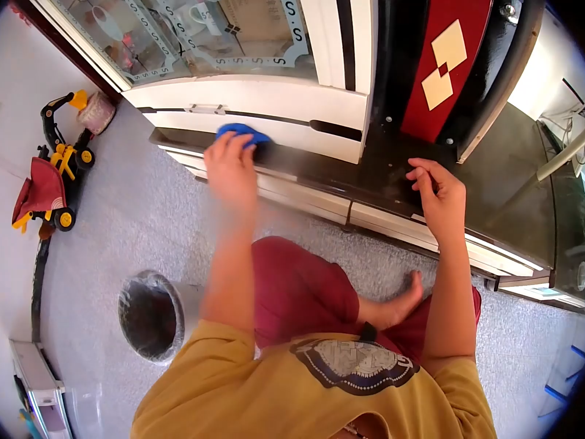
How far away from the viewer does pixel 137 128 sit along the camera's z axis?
1.10 m

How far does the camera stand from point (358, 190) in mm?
406

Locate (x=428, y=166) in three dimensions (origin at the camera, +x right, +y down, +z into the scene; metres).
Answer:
(0.205, -0.077, 0.286)

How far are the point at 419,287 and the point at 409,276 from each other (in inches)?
2.74

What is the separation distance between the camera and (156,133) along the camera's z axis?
519mm

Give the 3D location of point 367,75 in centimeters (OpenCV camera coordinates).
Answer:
(8.3, -15.2, 19.5)

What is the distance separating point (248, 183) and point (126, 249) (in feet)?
2.91

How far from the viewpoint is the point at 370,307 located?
59.2cm

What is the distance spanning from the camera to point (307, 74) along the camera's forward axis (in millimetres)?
224

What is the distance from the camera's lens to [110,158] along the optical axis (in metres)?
1.08

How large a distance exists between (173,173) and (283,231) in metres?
0.60

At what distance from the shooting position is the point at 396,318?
551 millimetres

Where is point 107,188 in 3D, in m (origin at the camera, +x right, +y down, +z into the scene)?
(-1.102, -0.184, 1.005)

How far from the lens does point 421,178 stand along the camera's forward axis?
0.967 feet

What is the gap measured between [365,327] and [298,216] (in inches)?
16.13

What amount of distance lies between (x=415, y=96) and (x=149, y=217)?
3.428ft

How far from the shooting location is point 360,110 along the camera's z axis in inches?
9.63
